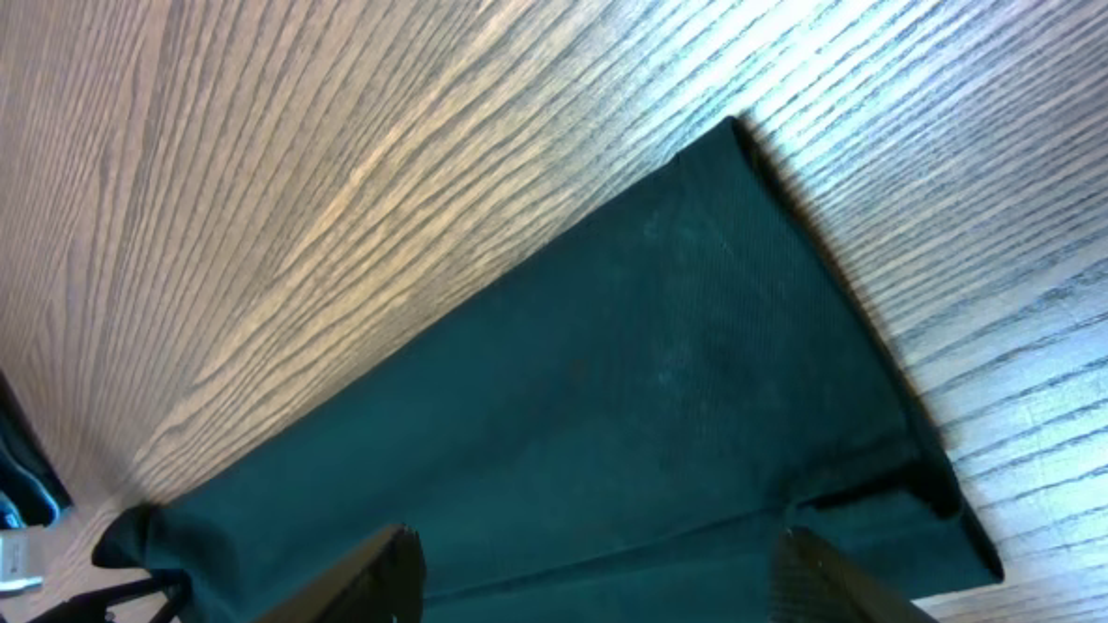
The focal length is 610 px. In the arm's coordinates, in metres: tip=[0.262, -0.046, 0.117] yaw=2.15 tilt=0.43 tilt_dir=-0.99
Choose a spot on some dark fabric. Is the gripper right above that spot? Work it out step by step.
Dark fabric: at (650, 405)
Spot straight below the gripper: (747, 310)
Gap right in the image ≈ -0.032 m
Gap up in the image ≈ -0.045 m
Image right, in the arm's axes = (cos(yaw), sin(yaw)) = (cos(2.15), sin(2.15)) = (-0.547, 0.837)
Image up, in the arm's axes = (-sin(yaw), cos(yaw)) = (-0.837, -0.547)
Move = gap right * image right + gap up * image up = -0.032 * (-0.547, 0.837) + (-0.045) * (-0.837, -0.547) = (0.055, -0.002) m
Target = tip + move = (0.262, -0.046) + (0.055, -0.002) = (0.317, -0.048) m
Distance to move = sqrt(0.055^2 + (-0.002)^2) = 0.055 m
Lined up (within 0.02 m)? 0.055 >= 0.02, so no
